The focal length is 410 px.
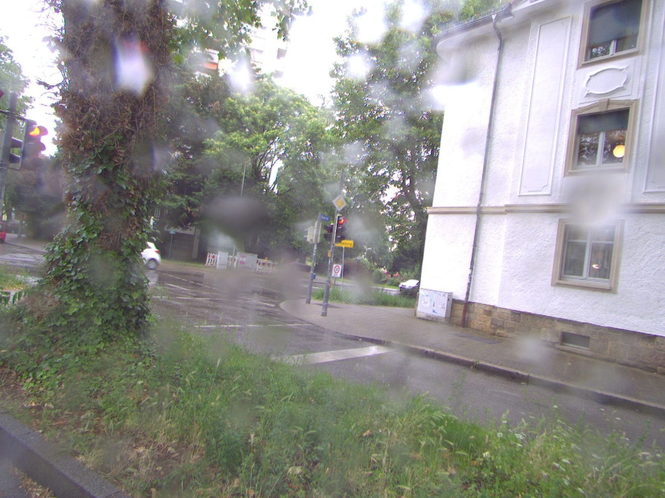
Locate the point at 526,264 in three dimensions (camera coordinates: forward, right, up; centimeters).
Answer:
(1205, 569, -44)

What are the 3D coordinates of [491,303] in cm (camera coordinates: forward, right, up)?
(1297, 503, -166)

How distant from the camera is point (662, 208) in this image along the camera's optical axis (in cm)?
986

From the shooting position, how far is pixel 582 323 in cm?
1077

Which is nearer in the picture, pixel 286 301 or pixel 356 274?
pixel 286 301

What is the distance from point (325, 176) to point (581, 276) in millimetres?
27400

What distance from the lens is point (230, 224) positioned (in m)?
37.2

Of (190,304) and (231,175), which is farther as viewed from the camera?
(231,175)

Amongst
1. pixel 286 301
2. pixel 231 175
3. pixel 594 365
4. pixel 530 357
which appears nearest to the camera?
pixel 530 357

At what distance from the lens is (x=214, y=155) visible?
106 ft

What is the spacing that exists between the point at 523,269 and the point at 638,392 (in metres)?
5.09

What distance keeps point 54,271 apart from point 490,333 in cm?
1175

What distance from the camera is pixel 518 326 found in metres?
11.9

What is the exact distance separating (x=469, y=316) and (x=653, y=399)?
21.1ft

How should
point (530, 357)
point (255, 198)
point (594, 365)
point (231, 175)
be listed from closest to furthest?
1. point (530, 357)
2. point (594, 365)
3. point (231, 175)
4. point (255, 198)

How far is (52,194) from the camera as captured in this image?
1518 inches

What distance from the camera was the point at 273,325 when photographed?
10.1 m

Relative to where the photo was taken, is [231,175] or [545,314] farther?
[231,175]

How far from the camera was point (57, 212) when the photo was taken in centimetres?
3789

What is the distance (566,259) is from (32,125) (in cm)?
1268

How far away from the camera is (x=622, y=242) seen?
10.4m

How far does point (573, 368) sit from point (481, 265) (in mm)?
4941

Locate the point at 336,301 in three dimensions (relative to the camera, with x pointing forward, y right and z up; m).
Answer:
(18.16, 0.15, -2.26)
